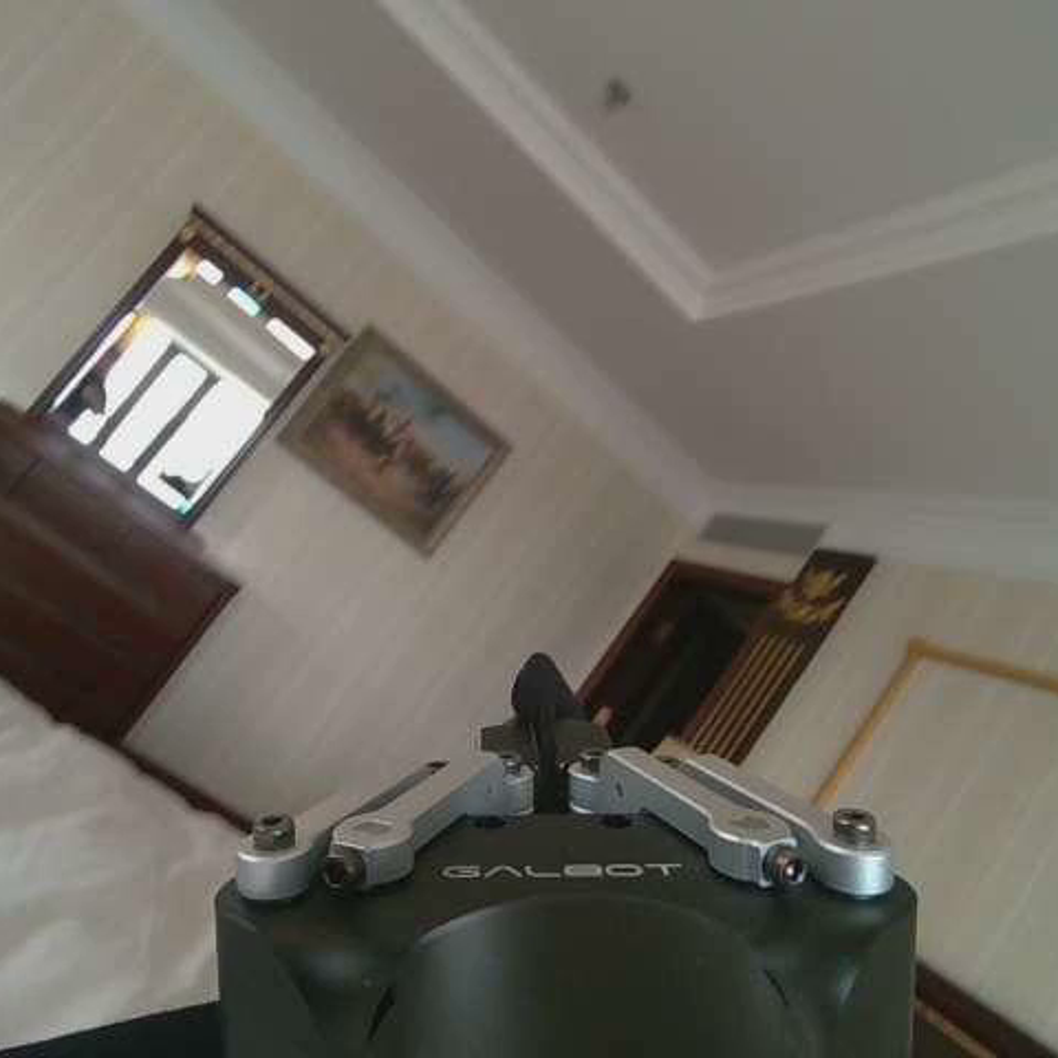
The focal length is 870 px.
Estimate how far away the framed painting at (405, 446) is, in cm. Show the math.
Real size ≈ 77.0 cm
Edges: (323, 382), (472, 499)
Size in the image = √((472 − 323)² + (499 − 382)²) = 189 px
Depth = focal length × real size ÷ size in the image = 870 × 77.0 ÷ 189 = 354.4 cm
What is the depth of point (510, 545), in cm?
374.5
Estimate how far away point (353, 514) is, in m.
3.498
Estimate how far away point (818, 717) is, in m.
2.708
